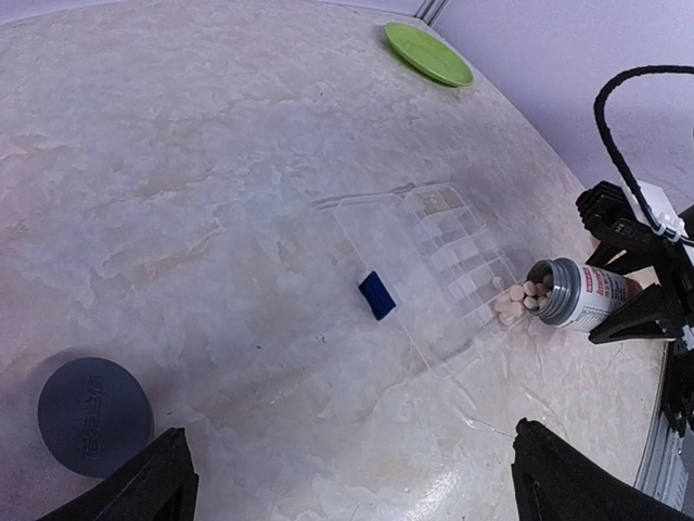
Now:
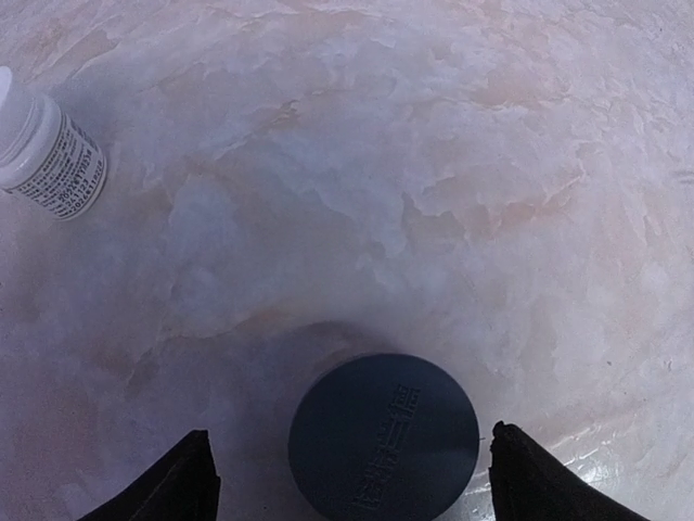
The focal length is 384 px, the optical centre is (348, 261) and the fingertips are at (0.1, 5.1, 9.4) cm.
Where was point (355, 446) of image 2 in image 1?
[74, 417]
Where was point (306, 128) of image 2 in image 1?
[32, 237]
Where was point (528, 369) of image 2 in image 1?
[190, 362]
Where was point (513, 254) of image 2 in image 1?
[166, 291]
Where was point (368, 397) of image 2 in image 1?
[74, 386]
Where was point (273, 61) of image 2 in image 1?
[12, 192]
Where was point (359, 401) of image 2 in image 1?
[70, 389]
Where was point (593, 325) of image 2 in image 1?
[238, 324]
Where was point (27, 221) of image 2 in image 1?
out of view
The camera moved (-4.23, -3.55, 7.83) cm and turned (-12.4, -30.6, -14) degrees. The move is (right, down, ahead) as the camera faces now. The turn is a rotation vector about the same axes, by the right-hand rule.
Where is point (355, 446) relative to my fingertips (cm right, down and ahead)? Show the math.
Match in image 1: (74, 417)
Lens distortion: large, but it mostly cancels out here
With the camera's turn undone = (74, 417) rotated by (12.4, 30.6, 14) degrees = (306, 274)
Disparity in y = 274 - 446 = -172 px
Pixels from centre = 274 - 261 = 13 px
Depth = (focal length · move down - pixels from centre · move ahead) / disparity = (384 · (-3.55) - 13 · 7.83) / (-172) = (-1363.2 - 101.79) / (-172) = -1464.99 / (-172) = 8.5 cm
Right of the camera ≈ 0.2 cm
Down from the camera ≈ 4.4 cm
From the fingertips = (right, down, depth) - fingertips = (0.2, 4.4, 8.5) - (0.1, 5.1, 9.4) = (0.1, -0.7, -0.9) cm
Between the fingers? yes
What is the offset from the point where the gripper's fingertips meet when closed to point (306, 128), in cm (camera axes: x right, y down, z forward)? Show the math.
Match in image 1: (32, 237)
Lens distortion: too large to triangulate
Estimated depth ≈ 13.3 cm
Right of the camera ≈ -1.5 cm
Down from the camera ≈ -4.8 cm
From the fingertips = (right, down, depth) - fingertips = (-1.5, -4.8, 13.3) - (0.1, 5.1, 9.4) = (-1.6, -9.9, 3.9) cm
Between the fingers? no
